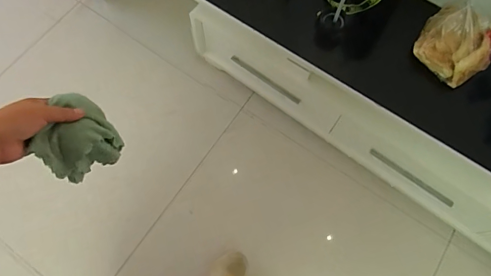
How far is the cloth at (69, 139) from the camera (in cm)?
54.1
